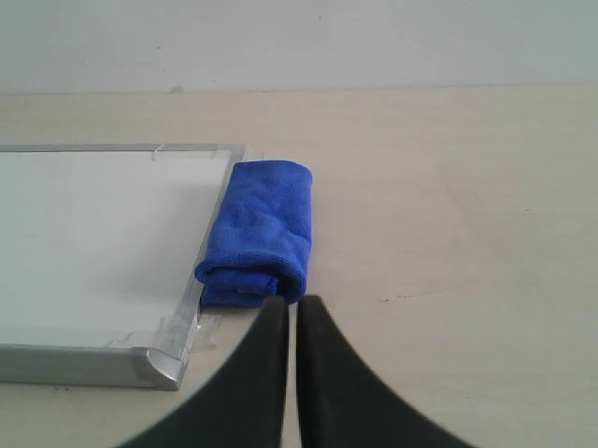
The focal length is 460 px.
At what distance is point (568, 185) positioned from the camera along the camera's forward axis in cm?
44.9

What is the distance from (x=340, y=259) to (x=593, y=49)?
1.584 feet

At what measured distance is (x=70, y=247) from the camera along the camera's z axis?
0.408 metres

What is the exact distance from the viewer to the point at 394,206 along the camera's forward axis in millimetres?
436

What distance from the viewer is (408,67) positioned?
2.077ft

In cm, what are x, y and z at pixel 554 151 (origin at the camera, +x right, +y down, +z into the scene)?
(27.6, -5.8, 49.9)

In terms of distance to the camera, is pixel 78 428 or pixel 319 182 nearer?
pixel 78 428

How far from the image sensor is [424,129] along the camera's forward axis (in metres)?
0.556

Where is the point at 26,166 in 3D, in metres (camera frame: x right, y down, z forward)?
(-0.306, -0.044, 0.525)

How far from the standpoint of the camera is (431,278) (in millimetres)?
359

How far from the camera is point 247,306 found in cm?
34.1

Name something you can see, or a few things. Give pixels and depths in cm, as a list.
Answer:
- whiteboard (93, 243): 41.2 cm
- blue cloth (260, 231): 36.4 cm

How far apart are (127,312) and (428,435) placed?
1.057 ft

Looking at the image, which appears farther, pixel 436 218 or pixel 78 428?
pixel 436 218

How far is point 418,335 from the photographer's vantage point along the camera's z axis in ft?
1.043

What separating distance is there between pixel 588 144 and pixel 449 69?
203 mm

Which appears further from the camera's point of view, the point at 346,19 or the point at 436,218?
the point at 346,19

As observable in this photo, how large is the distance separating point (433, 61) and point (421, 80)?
0.030 metres
